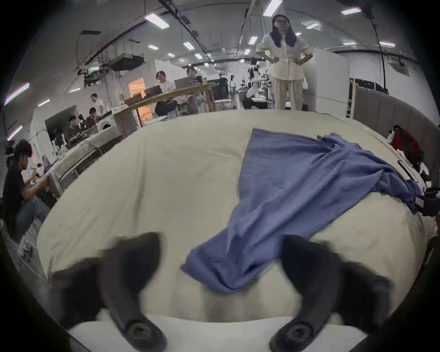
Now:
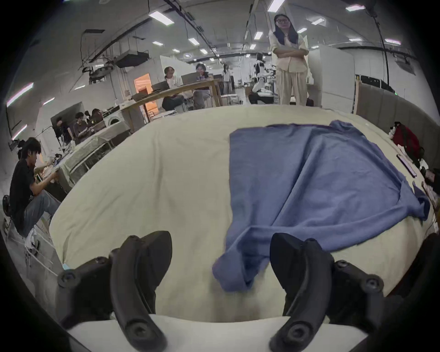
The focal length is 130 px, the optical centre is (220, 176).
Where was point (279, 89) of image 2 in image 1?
[274, 94]
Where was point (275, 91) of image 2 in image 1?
[268, 96]
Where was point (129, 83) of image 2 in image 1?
[124, 87]
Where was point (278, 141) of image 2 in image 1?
[279, 154]
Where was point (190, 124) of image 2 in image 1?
[180, 132]
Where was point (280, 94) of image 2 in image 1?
[275, 99]
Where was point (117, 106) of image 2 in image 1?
[110, 111]
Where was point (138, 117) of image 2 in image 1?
[131, 123]
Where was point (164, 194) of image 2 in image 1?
[146, 223]
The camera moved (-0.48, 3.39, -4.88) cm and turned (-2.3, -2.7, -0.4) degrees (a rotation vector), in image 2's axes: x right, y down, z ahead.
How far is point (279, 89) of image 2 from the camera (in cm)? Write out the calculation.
In image 1: (274, 94)
Lens distortion: too large to triangulate
Depth by eye ~ 125.0 cm
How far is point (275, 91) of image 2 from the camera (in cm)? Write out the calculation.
In image 1: (268, 96)
Lens distortion: too large to triangulate
Depth by eye ~ 361.4 cm
